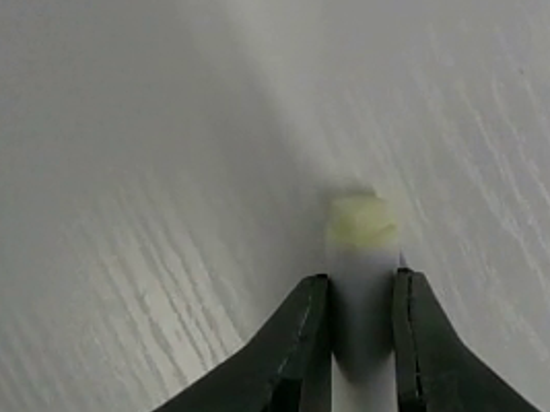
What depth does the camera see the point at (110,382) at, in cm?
Close to 15.8 cm.

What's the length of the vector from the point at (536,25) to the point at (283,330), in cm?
About 6.8 cm, straight-line.

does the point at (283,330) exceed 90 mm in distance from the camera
yes

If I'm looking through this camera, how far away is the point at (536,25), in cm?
Looks like 13.4 cm.

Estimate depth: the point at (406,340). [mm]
Close to 106 mm.

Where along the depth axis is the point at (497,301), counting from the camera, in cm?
About 14.7 cm from the camera.

